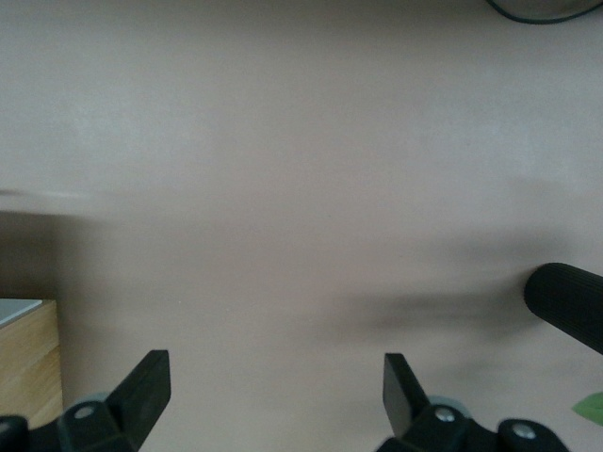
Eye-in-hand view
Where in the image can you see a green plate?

I can't spot any green plate.

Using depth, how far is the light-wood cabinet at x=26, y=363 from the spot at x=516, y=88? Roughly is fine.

Just about 32 inches.

